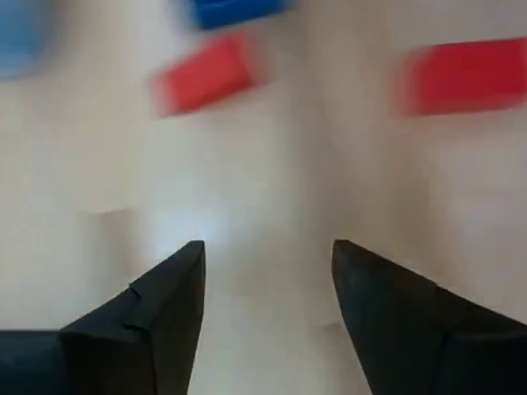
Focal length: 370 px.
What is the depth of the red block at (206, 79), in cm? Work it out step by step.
Real size ≈ 3.0 cm
Edges: (195, 53), (216, 101)
Apparent size = sqrt((216 - 195)^2 + (101 - 53)^2) = 52 px
Distance = focal length * real size / apparent size = 370 * 3.0 / 52 = 21.3 cm
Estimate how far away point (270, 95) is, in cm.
22.2
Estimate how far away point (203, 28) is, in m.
0.223
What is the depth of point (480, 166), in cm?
20.8
